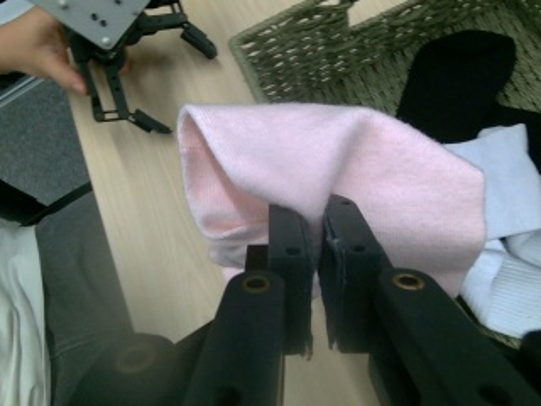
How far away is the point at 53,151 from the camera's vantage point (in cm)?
124.8

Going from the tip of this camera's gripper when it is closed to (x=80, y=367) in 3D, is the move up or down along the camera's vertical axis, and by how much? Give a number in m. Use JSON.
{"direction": "down", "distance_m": 0.182}

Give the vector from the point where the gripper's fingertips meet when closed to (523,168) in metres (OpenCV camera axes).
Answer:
(0.176, -0.032, 0.154)

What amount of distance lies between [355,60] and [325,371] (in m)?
0.266

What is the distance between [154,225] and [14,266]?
0.225 m

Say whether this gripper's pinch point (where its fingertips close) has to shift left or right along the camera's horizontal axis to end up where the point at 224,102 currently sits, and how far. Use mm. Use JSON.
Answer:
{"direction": "left", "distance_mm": 58}

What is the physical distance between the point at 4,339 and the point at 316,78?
417 mm

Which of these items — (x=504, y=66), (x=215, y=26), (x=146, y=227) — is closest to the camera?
(x=504, y=66)

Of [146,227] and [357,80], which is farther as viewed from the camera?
[146,227]

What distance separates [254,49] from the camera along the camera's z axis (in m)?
0.264

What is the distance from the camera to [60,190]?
1.209m

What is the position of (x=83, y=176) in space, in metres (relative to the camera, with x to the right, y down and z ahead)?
(-0.604, -0.085, 1.195)

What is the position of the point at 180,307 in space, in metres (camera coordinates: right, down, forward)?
(-0.083, 0.096, 0.340)

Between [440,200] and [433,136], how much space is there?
0.219 m

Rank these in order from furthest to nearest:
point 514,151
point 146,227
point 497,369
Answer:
1. point 146,227
2. point 514,151
3. point 497,369

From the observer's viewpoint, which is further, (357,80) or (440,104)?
(357,80)

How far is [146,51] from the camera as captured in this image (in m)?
0.415

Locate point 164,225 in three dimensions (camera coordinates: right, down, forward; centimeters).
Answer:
(-10.3, 2.2, 36.1)

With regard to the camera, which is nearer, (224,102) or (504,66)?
(504,66)

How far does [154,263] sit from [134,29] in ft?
0.722

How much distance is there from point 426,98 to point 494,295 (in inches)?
6.48

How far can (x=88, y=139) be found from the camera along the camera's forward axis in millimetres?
406

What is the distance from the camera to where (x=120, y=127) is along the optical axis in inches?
15.73

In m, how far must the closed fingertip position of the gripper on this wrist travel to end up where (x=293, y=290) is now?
0.040

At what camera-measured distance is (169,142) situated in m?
0.380

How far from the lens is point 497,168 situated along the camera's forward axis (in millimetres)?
272

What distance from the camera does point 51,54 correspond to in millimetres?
351
